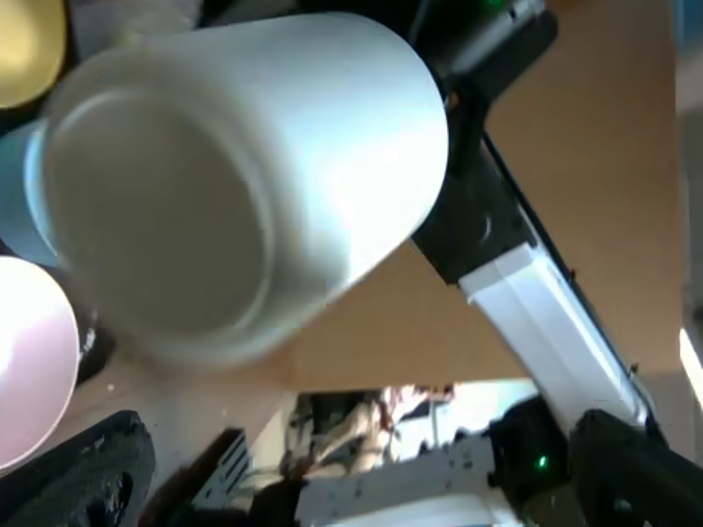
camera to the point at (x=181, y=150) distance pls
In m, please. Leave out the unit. 0.082
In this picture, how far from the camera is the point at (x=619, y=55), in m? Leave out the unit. 0.881
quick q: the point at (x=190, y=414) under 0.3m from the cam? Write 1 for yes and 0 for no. 0
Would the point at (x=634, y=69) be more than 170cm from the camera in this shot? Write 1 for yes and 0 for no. 0
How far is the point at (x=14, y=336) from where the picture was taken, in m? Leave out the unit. 0.329
